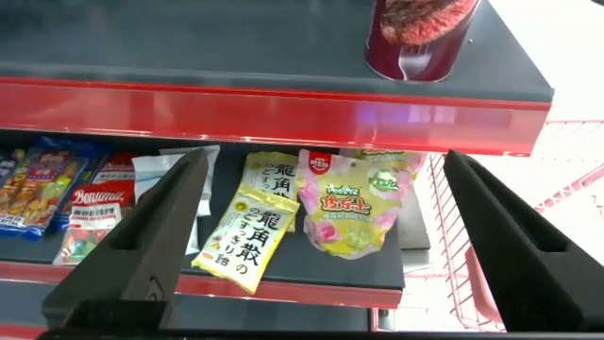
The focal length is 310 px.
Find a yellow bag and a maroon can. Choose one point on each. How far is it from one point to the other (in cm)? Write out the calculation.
Yellow bag: at (243, 240), depth ≈ 57.0 cm
Maroon can: at (418, 31), depth ≈ 19.3 cm
Gap across the image ≈ 28.2 cm
Depth gap = 57.0 - 19.3 = 37.7 cm
Distance = sqrt(gap across the image^2 + depth gap^2) = sqrt(28.2^2 + 37.7^2) = 47.1 cm
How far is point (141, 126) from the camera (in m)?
0.246
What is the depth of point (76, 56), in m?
0.244
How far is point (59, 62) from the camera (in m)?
0.238
